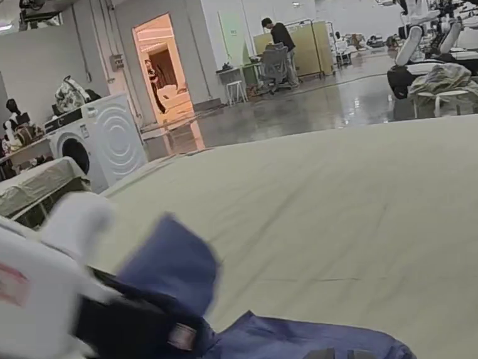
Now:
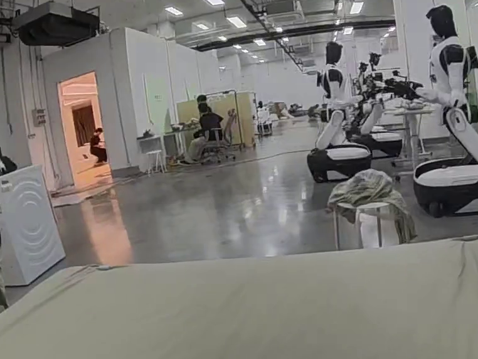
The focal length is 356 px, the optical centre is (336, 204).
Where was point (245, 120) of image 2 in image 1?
[323, 49]
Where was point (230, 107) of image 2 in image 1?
[307, 36]
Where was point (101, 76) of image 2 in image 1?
[176, 17]
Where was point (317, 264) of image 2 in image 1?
[397, 126]
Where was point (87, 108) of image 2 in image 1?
[163, 52]
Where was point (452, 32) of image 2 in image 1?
out of view
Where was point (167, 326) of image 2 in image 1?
[252, 174]
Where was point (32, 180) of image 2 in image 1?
[117, 106]
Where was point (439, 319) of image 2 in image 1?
out of view
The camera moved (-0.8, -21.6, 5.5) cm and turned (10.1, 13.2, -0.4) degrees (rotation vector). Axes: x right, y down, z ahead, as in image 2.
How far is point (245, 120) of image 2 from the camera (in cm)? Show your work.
Match in image 1: (323, 49)
Lens distortion: too large to triangulate
Depth ≈ 577.2 cm
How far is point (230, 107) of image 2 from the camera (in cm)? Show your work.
Match in image 1: (307, 36)
Lens distortion: too large to triangulate
Depth ≈ 571.8 cm
